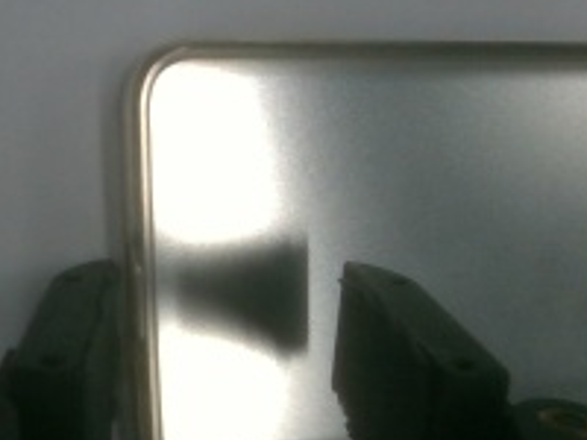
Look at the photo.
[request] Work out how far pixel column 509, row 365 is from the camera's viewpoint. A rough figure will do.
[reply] 150 mm
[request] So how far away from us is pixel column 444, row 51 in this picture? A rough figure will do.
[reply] 131 mm
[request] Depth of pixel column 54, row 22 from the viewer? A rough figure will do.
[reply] 99 mm
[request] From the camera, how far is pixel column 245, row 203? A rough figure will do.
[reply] 117 mm
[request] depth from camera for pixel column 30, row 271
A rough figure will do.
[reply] 102 mm
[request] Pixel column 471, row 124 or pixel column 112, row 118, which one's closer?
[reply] pixel column 112, row 118
